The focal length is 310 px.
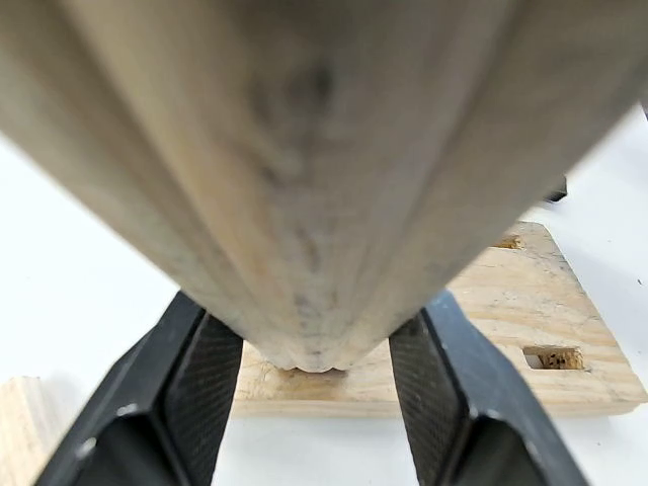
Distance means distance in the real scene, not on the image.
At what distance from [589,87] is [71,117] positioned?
5.4 cm

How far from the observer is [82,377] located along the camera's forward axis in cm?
14.9

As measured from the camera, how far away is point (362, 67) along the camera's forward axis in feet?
0.095

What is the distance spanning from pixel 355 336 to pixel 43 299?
0.604ft

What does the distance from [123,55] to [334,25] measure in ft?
0.065

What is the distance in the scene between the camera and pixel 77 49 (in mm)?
28

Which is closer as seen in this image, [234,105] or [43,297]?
[234,105]

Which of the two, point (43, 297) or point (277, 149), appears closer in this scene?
point (277, 149)

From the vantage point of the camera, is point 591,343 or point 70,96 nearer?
point 70,96

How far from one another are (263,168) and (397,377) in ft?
0.202

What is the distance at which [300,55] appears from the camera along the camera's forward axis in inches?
1.10

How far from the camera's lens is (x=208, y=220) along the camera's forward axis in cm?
4.5

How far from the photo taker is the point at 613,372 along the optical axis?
138 mm

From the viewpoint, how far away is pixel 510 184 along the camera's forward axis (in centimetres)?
4.0

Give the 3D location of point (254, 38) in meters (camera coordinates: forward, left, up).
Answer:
(0.027, 0.006, 0.019)

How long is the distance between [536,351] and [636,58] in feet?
0.483

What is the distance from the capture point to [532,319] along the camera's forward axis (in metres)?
0.149

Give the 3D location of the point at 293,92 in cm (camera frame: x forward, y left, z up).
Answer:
(3.0, 0.3, 1.6)

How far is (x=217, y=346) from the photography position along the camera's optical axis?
0.068m

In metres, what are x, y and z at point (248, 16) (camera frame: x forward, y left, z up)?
(0.026, 0.006, 0.021)

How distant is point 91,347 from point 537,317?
0.224m
